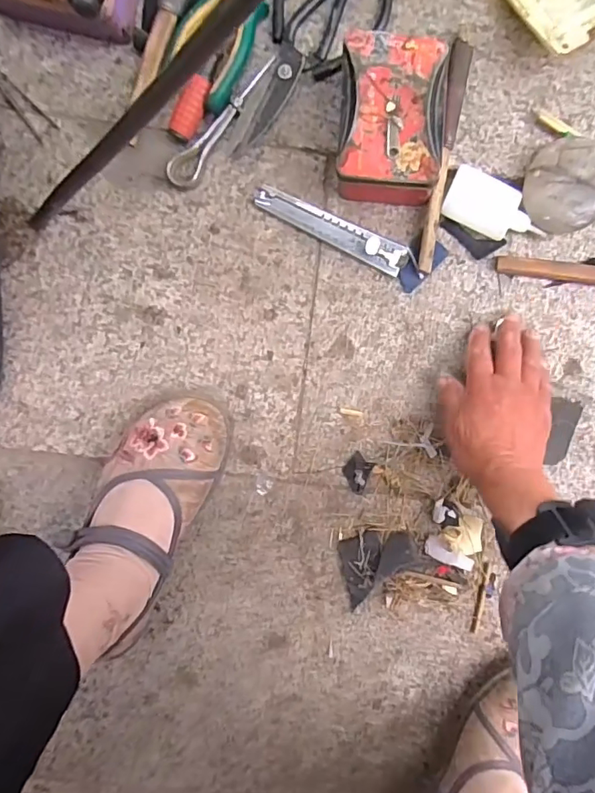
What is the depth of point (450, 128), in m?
0.43
